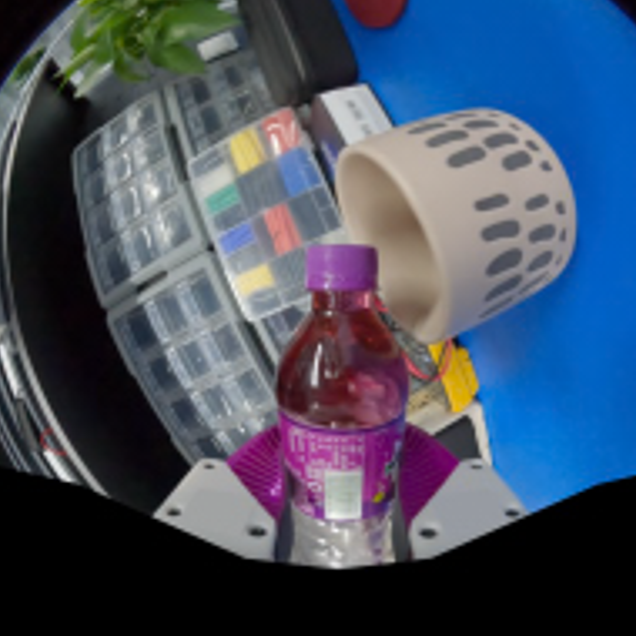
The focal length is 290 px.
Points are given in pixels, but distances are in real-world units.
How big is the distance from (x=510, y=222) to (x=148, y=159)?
405mm

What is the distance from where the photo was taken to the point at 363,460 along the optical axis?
0.318ft

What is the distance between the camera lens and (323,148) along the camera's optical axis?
9.70 inches

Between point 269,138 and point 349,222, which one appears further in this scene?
point 269,138

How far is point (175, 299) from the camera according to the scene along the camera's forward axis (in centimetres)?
32.2

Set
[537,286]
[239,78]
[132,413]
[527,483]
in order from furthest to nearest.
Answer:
1. [132,413]
2. [239,78]
3. [527,483]
4. [537,286]

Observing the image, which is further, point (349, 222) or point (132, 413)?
point (132, 413)

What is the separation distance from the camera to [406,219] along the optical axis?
159mm

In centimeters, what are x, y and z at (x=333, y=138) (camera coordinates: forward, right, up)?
(21.7, 1.1, 15.2)

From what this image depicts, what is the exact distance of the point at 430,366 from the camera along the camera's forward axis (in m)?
0.28

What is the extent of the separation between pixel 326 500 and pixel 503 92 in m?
0.21

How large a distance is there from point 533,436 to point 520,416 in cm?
2.6

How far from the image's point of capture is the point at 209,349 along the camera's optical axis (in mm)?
338

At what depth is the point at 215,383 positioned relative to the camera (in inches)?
13.61

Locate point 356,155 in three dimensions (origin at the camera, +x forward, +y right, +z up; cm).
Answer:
(10.7, 1.5, 6.7)

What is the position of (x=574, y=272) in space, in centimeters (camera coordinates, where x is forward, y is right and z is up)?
(10.7, 13.4, 2.2)

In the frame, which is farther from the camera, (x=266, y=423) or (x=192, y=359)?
(x=266, y=423)

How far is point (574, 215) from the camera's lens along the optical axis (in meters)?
0.08

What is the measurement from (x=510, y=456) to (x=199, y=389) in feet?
1.28

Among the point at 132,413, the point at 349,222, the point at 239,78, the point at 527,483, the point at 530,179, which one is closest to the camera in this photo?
the point at 530,179

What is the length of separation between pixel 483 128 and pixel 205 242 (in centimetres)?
30.8

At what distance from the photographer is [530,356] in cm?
17.6

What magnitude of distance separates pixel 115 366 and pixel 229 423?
0.22m
